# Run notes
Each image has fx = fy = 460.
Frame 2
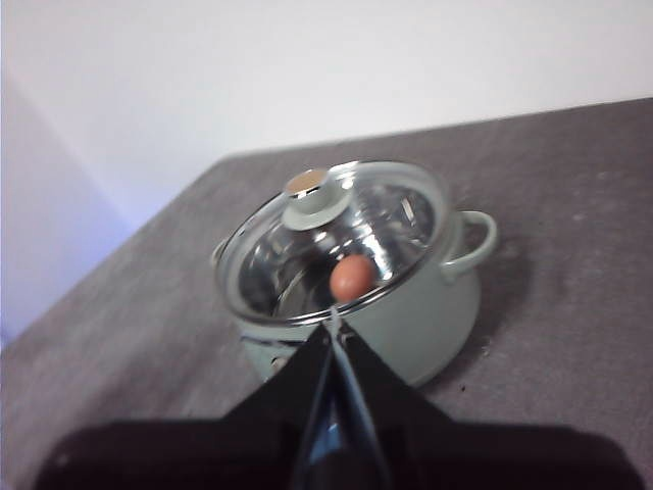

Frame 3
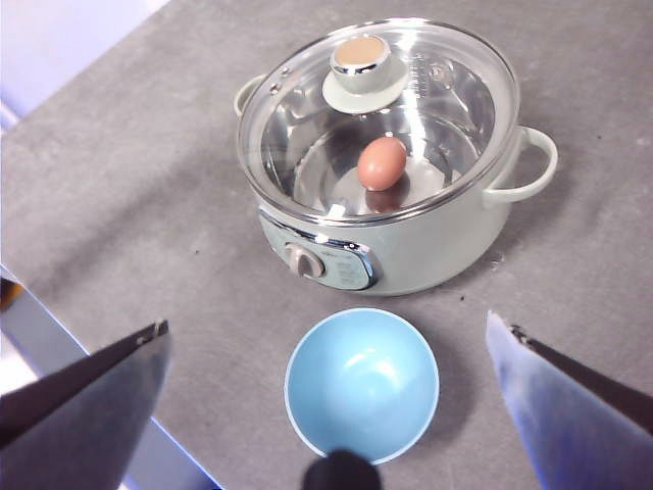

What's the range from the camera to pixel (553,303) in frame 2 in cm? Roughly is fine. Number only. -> 45
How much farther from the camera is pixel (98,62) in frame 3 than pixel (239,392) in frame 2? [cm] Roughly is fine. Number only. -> 30
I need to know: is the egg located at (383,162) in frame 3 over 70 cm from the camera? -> No.
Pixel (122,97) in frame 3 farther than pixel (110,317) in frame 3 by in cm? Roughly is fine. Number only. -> 23
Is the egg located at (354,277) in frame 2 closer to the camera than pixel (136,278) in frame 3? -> Yes.
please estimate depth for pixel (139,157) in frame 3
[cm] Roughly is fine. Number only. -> 65
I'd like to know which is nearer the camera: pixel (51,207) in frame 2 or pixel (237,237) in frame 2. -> pixel (237,237) in frame 2
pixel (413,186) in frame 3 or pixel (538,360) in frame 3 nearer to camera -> pixel (538,360) in frame 3
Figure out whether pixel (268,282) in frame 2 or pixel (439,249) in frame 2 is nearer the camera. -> pixel (439,249) in frame 2
